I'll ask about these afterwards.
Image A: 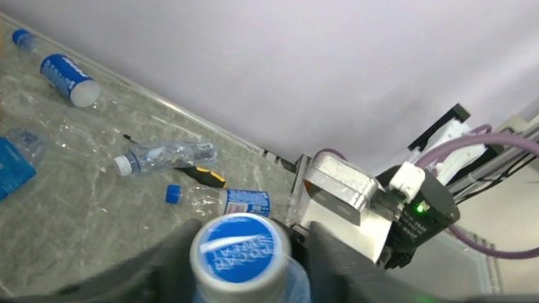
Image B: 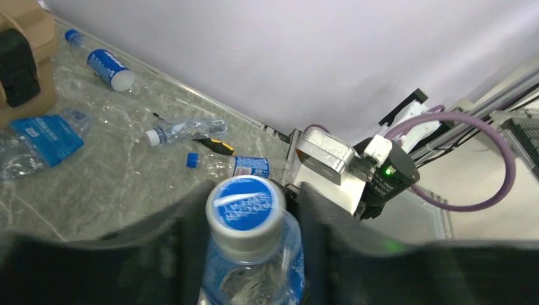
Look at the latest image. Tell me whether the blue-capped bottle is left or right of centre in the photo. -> Left.
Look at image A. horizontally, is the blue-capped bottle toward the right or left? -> Left.
